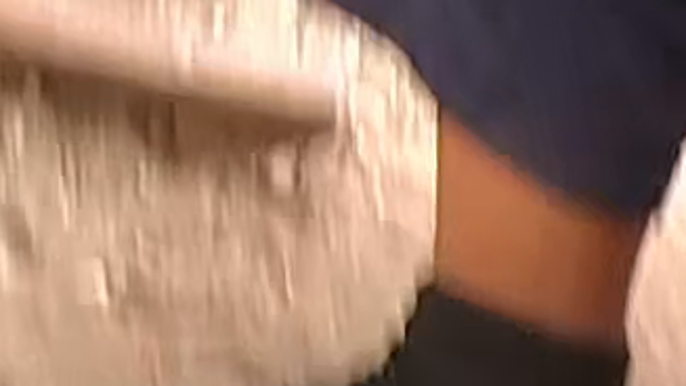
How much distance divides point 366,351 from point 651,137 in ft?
0.59

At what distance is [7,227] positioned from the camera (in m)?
0.53

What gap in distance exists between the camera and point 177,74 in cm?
55.6

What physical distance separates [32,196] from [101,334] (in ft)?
0.22

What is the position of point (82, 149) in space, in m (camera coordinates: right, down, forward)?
(-0.112, -0.019, 0.543)

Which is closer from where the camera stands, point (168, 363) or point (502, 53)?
point (502, 53)

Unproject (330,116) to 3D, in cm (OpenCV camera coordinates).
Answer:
(-0.6, -3.3, 55.0)

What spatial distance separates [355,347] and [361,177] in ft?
0.24

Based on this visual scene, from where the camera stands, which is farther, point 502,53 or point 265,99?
point 265,99

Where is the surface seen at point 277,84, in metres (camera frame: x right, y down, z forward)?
(-0.029, -0.048, 0.557)

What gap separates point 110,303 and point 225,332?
0.05m

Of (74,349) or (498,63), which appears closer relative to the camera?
(498,63)

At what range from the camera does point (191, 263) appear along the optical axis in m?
0.53

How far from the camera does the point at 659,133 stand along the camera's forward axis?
15.09 inches

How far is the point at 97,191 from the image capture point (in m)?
0.54

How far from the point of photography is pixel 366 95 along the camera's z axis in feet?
1.82

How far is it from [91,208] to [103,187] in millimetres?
10

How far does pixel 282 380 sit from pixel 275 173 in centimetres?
9.0

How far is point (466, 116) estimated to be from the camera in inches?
15.17

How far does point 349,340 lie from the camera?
52.4cm

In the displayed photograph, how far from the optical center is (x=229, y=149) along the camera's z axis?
0.55 metres
